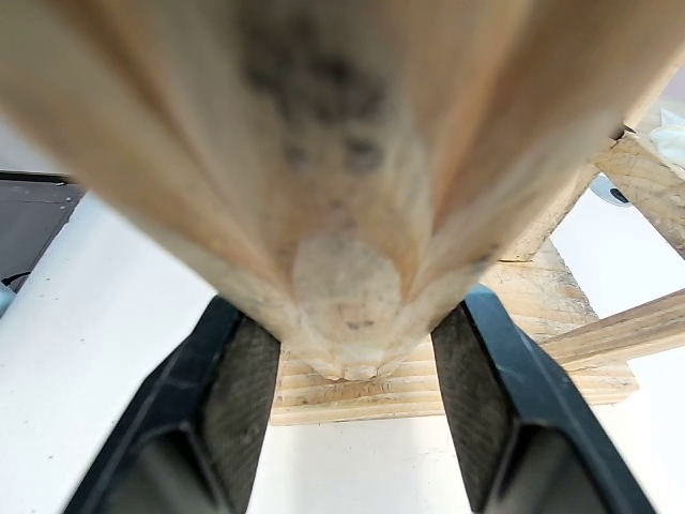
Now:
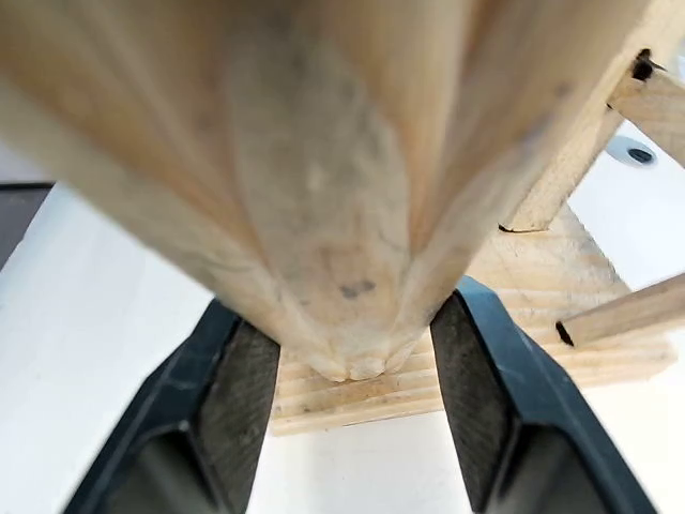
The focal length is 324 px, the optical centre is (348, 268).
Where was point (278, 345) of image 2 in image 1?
on the gripper
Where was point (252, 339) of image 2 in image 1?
on the gripper
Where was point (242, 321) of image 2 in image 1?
on the gripper
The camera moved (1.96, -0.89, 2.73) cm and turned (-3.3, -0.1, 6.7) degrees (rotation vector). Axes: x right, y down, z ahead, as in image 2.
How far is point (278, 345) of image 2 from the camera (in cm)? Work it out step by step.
In image 1: it moves with the camera, so can't triangulate
Depth by eye ≈ 8.2 cm
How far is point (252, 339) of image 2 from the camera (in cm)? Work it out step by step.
In image 1: it moves with the camera, so can't triangulate
Depth by eye ≈ 6.8 cm
